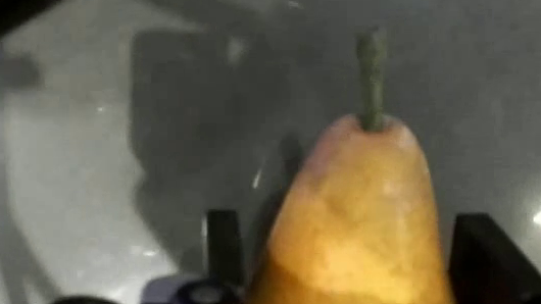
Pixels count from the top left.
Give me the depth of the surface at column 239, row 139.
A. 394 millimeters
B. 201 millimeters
B
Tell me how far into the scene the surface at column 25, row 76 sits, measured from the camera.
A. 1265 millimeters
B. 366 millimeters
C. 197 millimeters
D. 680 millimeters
C
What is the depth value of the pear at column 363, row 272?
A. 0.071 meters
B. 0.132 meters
B
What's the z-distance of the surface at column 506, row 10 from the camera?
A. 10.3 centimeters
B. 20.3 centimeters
B
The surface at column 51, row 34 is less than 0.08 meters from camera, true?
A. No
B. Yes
A
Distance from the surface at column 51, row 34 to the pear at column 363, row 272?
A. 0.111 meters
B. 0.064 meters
A
